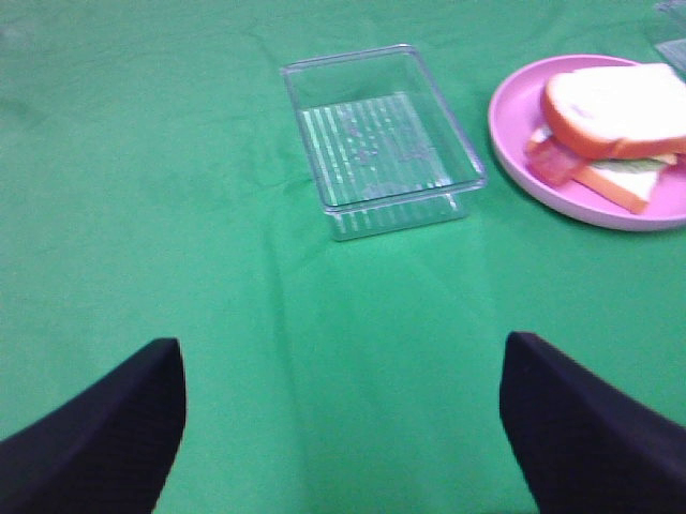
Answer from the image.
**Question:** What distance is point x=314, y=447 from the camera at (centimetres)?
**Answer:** 33.9 cm from the camera.

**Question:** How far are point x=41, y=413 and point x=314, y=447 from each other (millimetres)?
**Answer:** I get 184 mm.

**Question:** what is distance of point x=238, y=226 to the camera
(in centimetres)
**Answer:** Looks like 44.8 cm.

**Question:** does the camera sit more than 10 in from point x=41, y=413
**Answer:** Yes.

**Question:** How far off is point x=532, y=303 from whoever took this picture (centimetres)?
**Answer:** 39.9 cm.

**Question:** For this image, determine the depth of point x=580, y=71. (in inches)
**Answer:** Close to 18.9 in.

